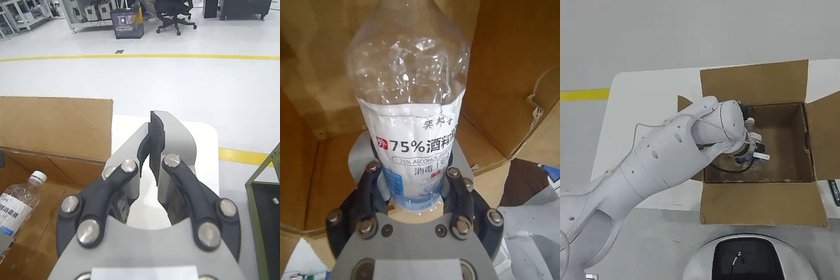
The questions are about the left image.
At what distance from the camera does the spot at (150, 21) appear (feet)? It's roughly 9.8ft from the lens.
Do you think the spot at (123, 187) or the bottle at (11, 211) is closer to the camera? The spot at (123, 187) is the nearer one.
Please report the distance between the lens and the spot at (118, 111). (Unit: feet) About 5.1ft from the camera.
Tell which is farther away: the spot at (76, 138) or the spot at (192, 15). I'd go with the spot at (192, 15).
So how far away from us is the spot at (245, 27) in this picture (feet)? About 7.5ft from the camera.
